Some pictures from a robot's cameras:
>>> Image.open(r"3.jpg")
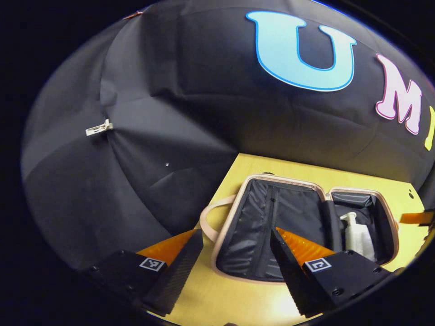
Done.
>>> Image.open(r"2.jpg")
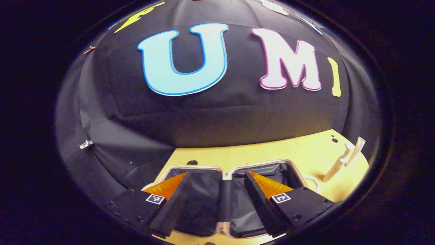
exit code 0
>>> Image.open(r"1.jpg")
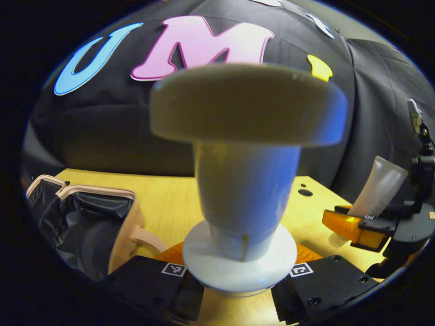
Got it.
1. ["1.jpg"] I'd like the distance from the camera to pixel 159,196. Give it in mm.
374 millimeters.
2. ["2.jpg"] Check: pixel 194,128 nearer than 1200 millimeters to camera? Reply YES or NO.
YES.
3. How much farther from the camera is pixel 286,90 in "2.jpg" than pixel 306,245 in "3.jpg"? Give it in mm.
267 millimeters.
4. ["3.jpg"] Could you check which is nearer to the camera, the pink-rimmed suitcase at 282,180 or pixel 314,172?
The pink-rimmed suitcase at 282,180.
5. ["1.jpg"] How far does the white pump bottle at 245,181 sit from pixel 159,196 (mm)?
385 millimeters.
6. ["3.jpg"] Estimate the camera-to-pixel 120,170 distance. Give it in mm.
431 millimeters.
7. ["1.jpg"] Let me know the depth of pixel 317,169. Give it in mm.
575 millimeters.
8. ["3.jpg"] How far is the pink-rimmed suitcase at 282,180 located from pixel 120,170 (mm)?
534 millimeters.
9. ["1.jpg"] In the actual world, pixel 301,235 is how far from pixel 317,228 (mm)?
61 millimeters.
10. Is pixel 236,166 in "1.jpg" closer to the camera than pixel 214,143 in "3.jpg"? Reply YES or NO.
YES.
